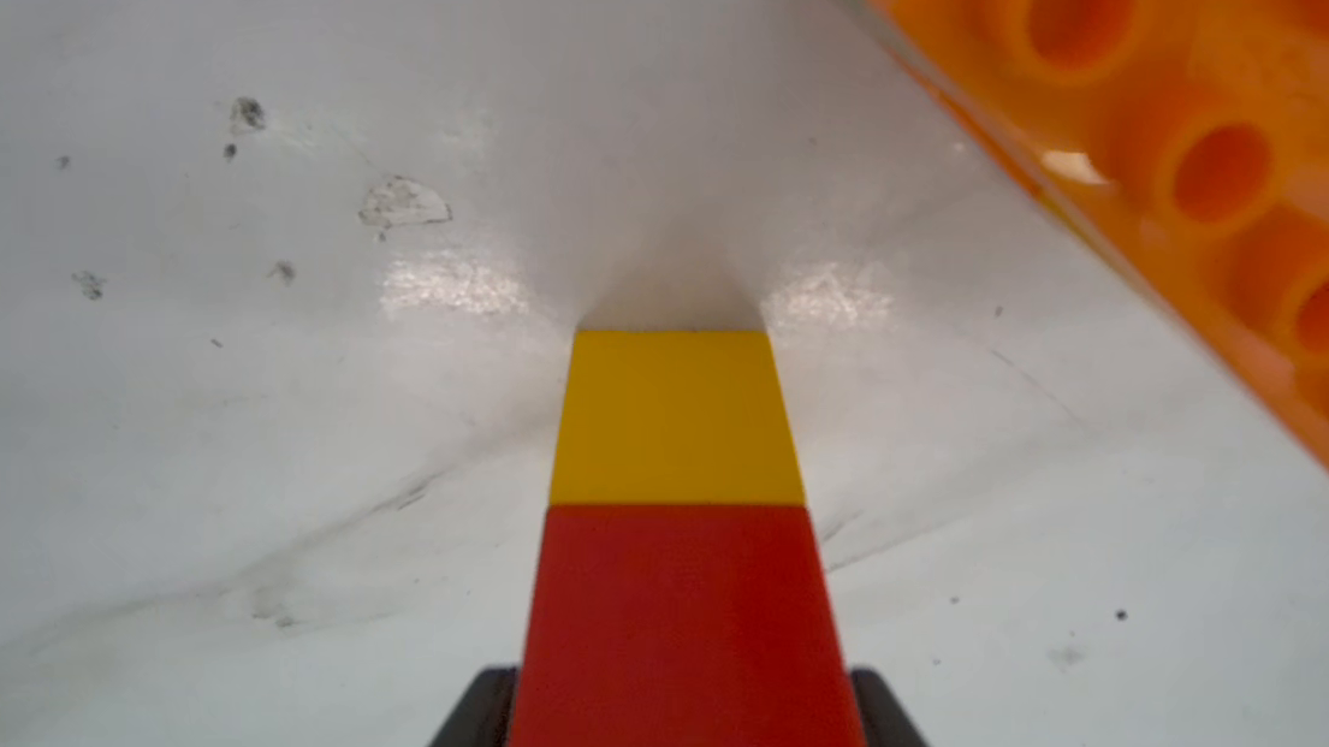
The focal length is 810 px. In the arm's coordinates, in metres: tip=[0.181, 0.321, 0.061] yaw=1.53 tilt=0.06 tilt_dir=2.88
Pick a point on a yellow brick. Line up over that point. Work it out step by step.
Yellow brick: at (675, 430)
Where the gripper would land: (679, 460)
Gap right in the image ≈ -0.001 m
Gap up in the image ≈ 0.024 m
Image right, in the arm's axes = (cos(yaw), sin(yaw)) = (cos(1.53), sin(1.53)) = (0.041, 0.999)
Image up, in the arm's axes = (-sin(yaw), cos(yaw)) = (-0.999, 0.041)
Move = gap right × image right + gap up × image up = -0.001 × (0.041, 0.999) + 0.024 × (-0.999, 0.041) = (-0.024, 0.000) m
New position = tip + move = (0.181, 0.321) + (-0.024, 0.000) = (0.157, 0.321) m
Length of the move = √((-0.024)² + 0.000²) = 0.024 m
Lined up before the move (within 0.02 m)? 0.024 ≥ 0.02, so no
